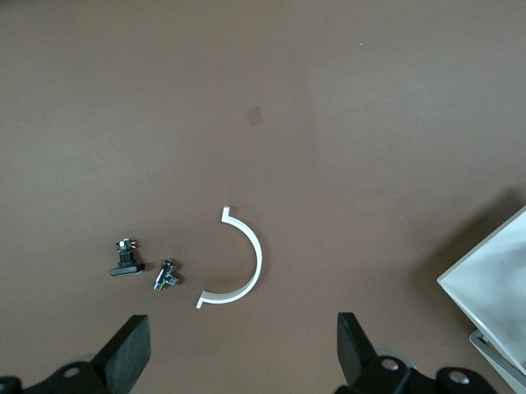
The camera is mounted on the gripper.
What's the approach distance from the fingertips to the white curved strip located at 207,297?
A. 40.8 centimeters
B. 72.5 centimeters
A
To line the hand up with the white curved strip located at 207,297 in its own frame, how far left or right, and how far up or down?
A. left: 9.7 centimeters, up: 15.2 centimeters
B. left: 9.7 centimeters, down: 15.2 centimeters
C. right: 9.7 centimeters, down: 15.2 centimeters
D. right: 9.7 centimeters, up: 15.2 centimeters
B
